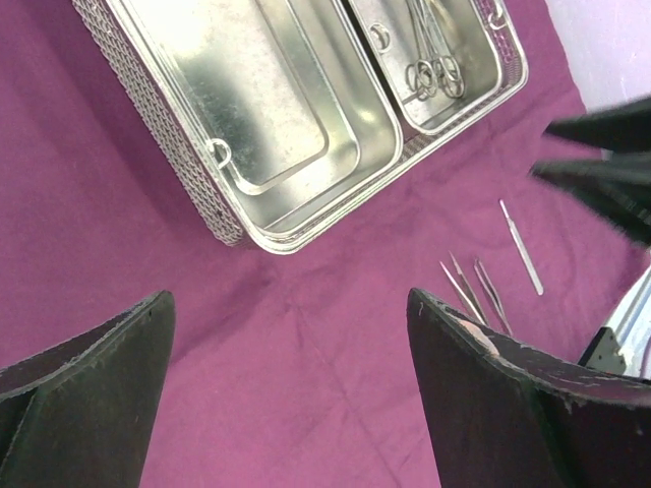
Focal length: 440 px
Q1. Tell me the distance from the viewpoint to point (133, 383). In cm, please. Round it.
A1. 11 centimetres

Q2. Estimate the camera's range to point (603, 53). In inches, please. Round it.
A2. 24 inches

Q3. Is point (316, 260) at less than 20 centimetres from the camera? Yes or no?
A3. no

